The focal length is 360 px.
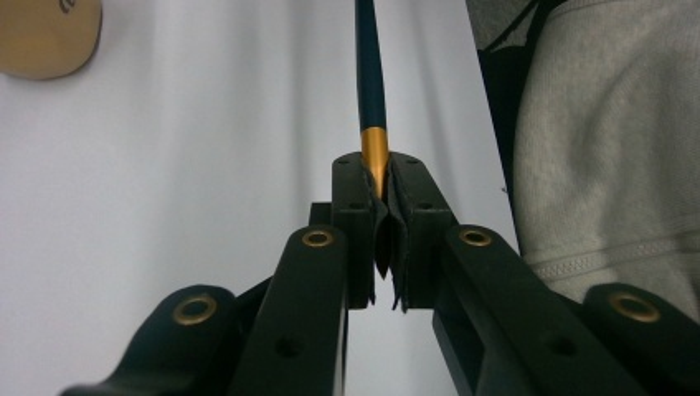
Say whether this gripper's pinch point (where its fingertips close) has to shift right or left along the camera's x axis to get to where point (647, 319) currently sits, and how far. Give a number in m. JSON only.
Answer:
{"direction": "right", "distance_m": 0.037}

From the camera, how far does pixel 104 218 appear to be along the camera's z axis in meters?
0.198

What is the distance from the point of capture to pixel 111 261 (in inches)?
7.55

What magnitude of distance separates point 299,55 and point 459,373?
0.208 meters

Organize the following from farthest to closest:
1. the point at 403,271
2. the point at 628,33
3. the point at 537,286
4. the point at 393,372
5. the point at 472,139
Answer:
the point at 628,33, the point at 472,139, the point at 393,372, the point at 403,271, the point at 537,286

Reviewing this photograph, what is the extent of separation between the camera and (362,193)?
0.086m

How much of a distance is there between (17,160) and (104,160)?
0.165 ft

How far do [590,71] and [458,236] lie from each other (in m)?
0.249

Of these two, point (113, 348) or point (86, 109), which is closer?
point (113, 348)

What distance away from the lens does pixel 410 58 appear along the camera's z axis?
0.750ft

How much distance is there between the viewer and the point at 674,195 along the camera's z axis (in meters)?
0.195

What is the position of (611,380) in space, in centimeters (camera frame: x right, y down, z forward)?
(3.4, 2.3, 4.5)

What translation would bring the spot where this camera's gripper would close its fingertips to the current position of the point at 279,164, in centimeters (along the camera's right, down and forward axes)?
(-5.0, -2.6, 9.6)

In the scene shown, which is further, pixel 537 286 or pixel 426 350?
pixel 426 350

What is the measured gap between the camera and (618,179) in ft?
0.705

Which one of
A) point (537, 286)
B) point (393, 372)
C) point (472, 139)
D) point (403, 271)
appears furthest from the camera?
point (472, 139)

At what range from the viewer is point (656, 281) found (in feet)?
0.681

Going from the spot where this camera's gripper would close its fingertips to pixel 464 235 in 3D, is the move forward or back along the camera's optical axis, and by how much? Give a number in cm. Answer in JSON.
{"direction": "back", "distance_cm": 3.7}

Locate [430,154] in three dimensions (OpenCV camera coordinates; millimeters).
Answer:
(48, -25, 211)

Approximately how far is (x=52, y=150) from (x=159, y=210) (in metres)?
0.077

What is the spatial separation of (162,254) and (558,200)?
0.792 feet

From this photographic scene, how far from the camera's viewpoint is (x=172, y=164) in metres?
0.207

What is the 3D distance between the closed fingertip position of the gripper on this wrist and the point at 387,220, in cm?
2.2

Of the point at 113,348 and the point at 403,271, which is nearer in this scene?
the point at 403,271

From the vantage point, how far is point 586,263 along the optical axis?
0.216 meters

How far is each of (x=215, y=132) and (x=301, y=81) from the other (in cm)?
6.1

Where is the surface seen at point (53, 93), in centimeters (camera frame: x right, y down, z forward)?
(-18.2, -6.4, 21.8)
